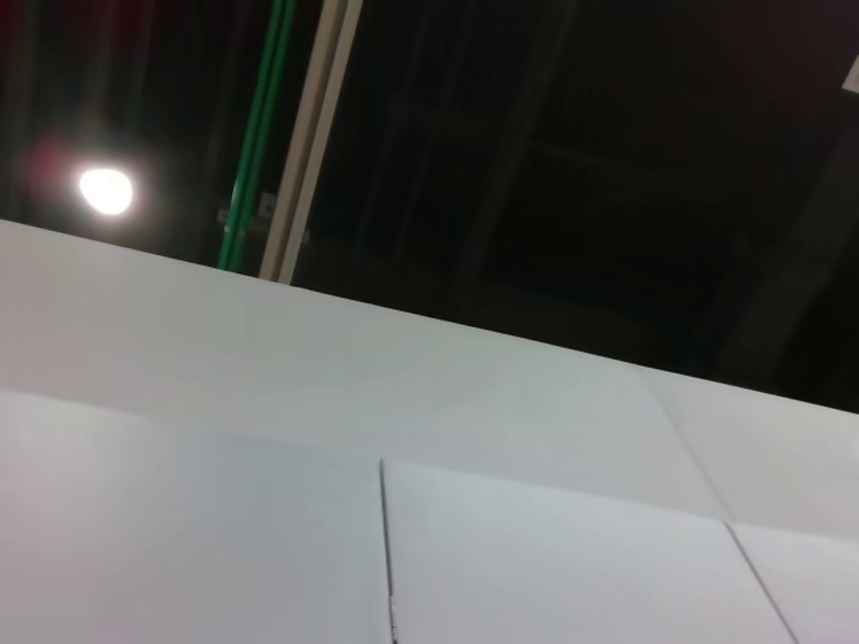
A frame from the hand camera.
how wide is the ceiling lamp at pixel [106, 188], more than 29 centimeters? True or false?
False
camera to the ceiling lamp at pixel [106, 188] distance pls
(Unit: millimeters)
2266 millimeters
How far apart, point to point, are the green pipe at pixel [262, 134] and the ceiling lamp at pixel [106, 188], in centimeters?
46.1 centimeters
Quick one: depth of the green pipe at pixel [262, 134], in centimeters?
222.5 centimeters
